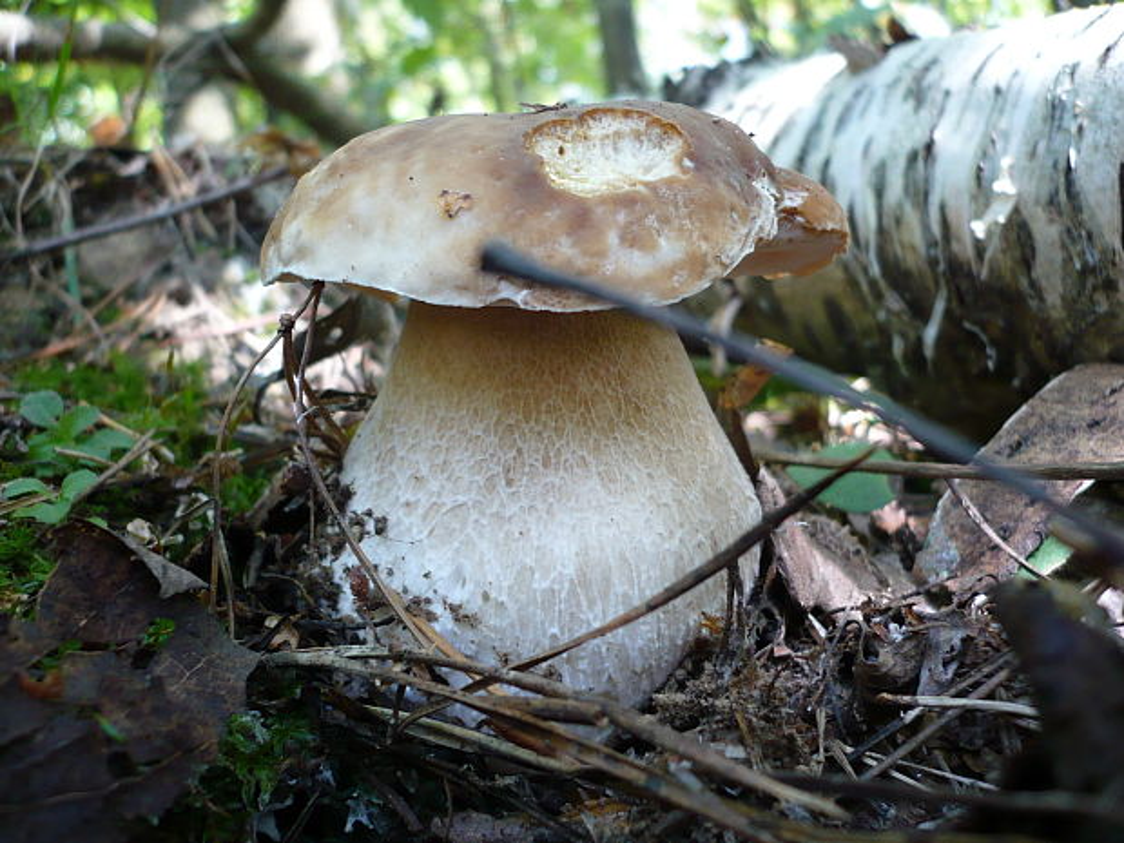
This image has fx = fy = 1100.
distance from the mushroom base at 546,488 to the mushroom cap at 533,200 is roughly 7.1 centimetres
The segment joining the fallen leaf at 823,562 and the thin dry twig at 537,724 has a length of 10.4 centimetres.
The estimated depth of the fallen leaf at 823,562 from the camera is 29.1 centimetres.
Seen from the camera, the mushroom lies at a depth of 27.0 centimetres.
